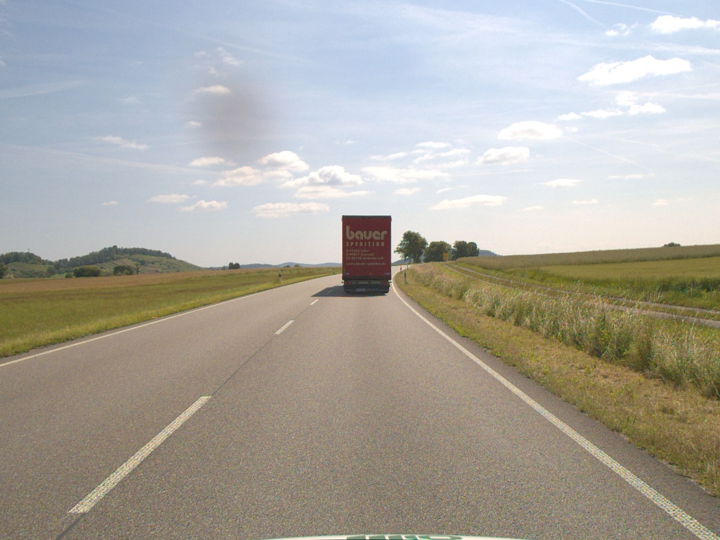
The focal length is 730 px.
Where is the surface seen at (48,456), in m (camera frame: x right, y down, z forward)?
(-2.51, 1.44, 5.90)

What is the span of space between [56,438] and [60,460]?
0.77 meters

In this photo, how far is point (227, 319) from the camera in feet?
67.1

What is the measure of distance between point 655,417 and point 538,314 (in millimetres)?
10677

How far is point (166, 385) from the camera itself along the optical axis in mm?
9243

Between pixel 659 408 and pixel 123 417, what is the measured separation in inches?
223

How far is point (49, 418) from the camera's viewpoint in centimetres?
731

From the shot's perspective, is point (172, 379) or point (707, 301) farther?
point (707, 301)

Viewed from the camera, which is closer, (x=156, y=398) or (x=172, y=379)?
(x=156, y=398)

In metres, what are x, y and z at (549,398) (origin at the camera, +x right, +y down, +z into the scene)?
(2.24, 1.45, 8.56)

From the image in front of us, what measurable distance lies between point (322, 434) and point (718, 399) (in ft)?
15.9

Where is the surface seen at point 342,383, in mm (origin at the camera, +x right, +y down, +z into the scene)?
(-232, 1401, 9445)

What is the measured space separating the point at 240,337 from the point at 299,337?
1.26 meters

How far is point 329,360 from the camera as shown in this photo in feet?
38.5

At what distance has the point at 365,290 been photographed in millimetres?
36968

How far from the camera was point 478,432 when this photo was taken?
6.84 m

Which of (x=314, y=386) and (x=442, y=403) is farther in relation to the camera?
(x=314, y=386)

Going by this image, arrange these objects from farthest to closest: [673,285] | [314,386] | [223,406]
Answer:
1. [673,285]
2. [314,386]
3. [223,406]

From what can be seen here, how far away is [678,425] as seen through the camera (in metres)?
6.77

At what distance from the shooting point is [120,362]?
454 inches

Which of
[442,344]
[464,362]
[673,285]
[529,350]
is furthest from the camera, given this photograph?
[673,285]

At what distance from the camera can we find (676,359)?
10047 mm

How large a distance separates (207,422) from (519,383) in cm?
445
